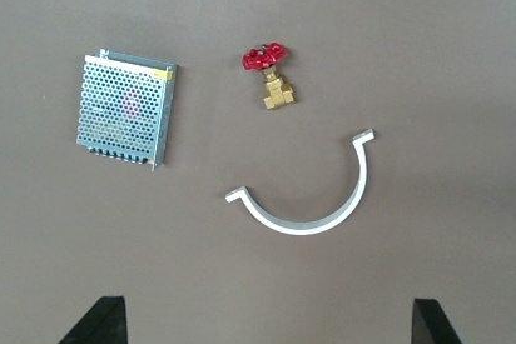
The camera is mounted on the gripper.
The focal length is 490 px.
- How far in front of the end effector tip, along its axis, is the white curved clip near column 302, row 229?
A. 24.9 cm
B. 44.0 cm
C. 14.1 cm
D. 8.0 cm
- B.
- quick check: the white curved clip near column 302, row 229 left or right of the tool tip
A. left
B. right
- B.
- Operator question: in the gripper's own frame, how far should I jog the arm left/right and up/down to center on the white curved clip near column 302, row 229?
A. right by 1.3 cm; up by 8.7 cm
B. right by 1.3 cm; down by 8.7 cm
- B.
